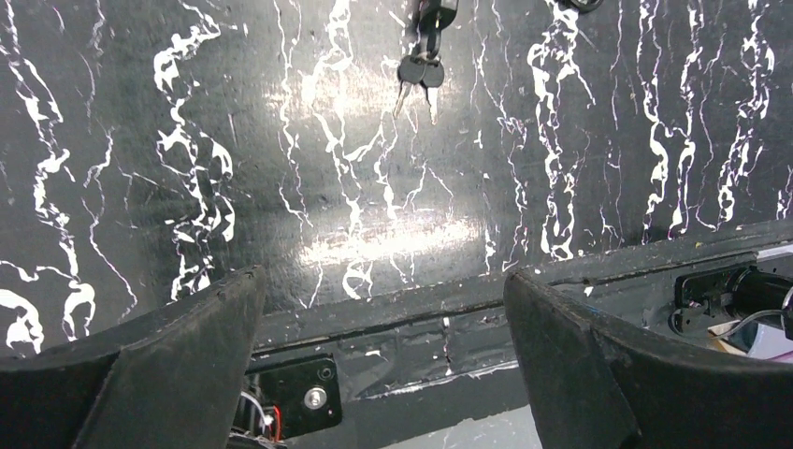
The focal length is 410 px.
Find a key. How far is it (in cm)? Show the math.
Pixel: (411, 69)
Edges: (393, 116), (416, 58)
Apparent span = sqrt((416 - 393)**2 + (116 - 58)**2) = 62 px
Real span ~ 5.2 cm
Distance = focal length * real span / apparent span = 410 * 5.2 / 62 = 34.4 cm
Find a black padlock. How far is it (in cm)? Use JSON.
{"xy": [433, 21], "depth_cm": 32.3}
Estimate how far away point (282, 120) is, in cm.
32.9
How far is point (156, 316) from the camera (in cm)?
9.6
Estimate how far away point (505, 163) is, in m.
0.389
